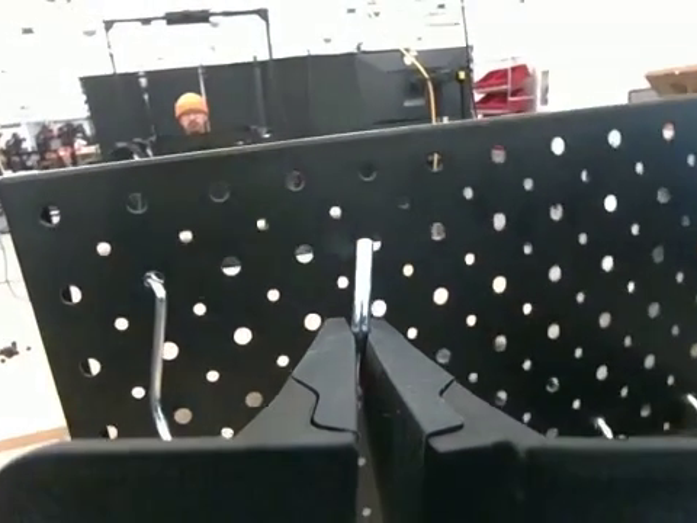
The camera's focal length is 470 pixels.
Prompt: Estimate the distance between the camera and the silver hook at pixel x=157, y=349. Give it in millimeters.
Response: Roughly 151 millimeters from the viewpoint.

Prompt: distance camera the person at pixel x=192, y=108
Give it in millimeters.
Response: That's 2940 millimeters.

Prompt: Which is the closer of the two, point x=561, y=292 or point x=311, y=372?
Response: Point x=311, y=372 is in front.

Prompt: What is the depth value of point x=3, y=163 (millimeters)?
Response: 3421 millimeters or so.

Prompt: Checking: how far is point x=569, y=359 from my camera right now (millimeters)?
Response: Approximately 207 millimeters.

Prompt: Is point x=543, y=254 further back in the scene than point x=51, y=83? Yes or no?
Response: no

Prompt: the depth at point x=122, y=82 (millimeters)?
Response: The camera is 3630 millimeters from point x=122, y=82.

